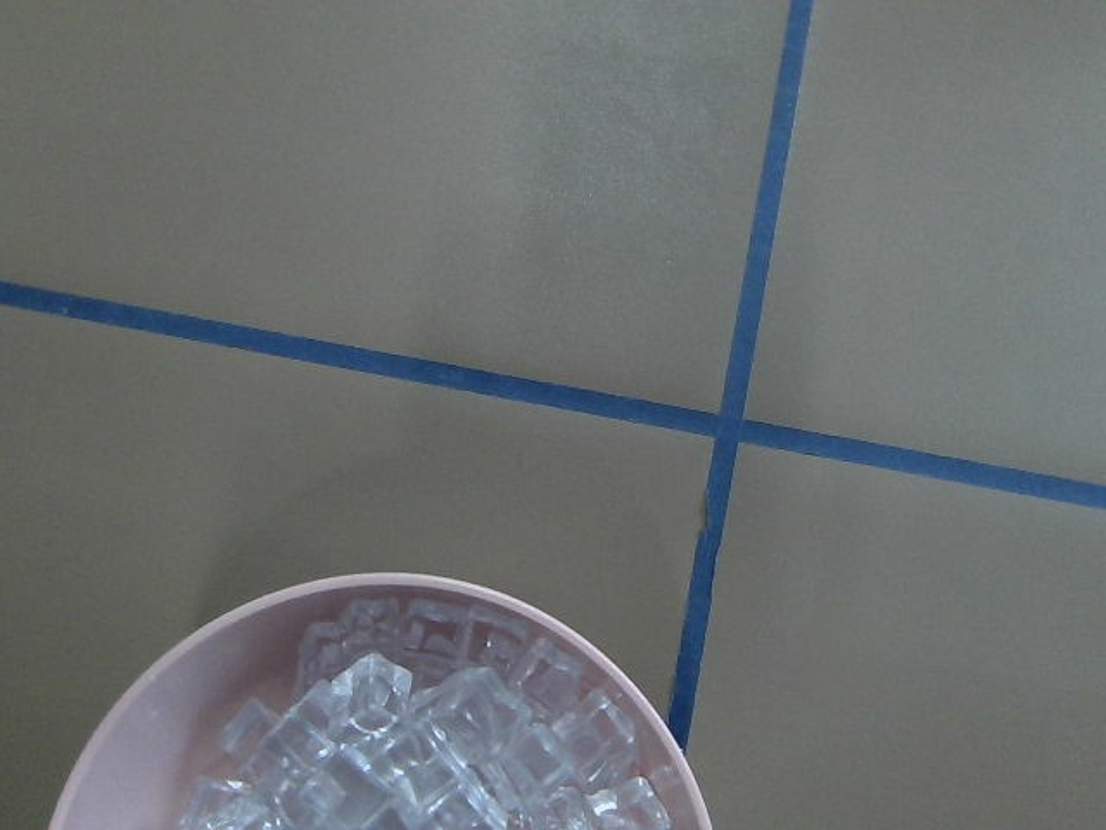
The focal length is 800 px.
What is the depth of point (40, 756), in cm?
32.8
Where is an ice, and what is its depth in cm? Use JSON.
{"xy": [597, 730], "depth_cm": 27.4}
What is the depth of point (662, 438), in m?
0.34
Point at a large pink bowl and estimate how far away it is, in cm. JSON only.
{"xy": [132, 777], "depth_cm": 25.9}
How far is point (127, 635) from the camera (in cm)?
33.3
